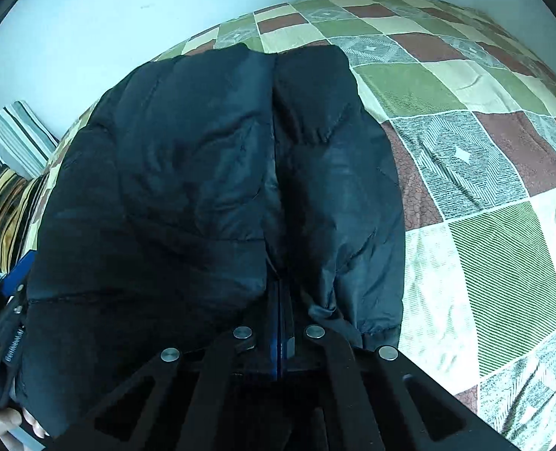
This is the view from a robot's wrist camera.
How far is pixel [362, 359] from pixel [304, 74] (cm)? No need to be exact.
17 cm

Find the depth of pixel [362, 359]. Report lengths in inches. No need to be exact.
3 in

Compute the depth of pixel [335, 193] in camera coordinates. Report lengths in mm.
112 mm

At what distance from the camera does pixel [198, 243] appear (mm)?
118 mm

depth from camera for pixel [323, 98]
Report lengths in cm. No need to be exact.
13 cm

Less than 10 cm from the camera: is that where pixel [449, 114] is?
No

